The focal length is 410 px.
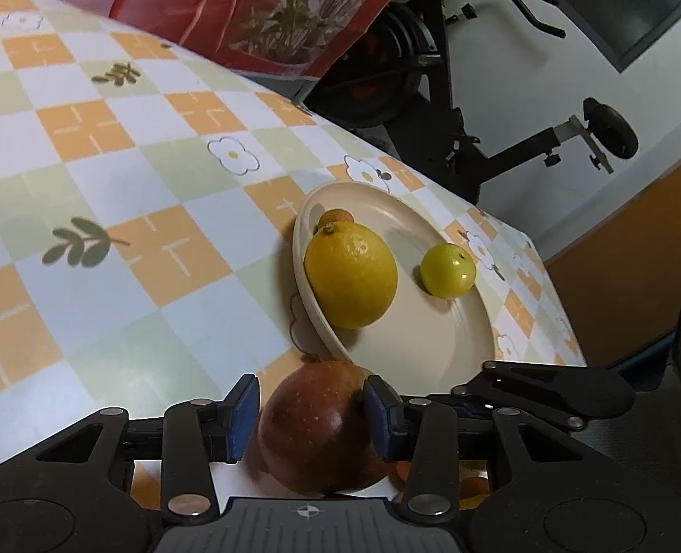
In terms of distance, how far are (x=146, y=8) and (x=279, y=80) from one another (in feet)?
1.87

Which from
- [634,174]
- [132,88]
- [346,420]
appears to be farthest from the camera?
[634,174]

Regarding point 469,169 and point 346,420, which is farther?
point 469,169

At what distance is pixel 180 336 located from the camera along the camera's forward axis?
0.19m

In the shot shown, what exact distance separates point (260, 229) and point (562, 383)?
0.21 metres

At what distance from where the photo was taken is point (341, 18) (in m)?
1.00

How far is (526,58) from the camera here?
1.20 meters

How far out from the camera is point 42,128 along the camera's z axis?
191 millimetres

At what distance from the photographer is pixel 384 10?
1.12 metres

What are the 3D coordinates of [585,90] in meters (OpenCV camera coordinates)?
(0.869, -0.649, 1.130)

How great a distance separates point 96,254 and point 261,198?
0.13 meters

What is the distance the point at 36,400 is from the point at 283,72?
1.17 meters

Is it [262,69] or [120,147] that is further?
[262,69]

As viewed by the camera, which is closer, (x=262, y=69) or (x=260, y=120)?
(x=260, y=120)

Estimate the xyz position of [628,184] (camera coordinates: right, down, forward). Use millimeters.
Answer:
(1036, -332, 1162)

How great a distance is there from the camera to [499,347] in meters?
0.38

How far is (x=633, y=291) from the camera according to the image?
0.77 meters

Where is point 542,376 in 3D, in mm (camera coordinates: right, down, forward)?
(110, 52, 195)

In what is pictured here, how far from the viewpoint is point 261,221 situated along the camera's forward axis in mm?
270

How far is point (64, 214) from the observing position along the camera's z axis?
17.8cm

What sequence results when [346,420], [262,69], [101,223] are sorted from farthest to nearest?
[262,69] → [101,223] → [346,420]

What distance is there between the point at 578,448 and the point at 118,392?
0.17 m

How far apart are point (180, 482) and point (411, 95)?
1.35 m
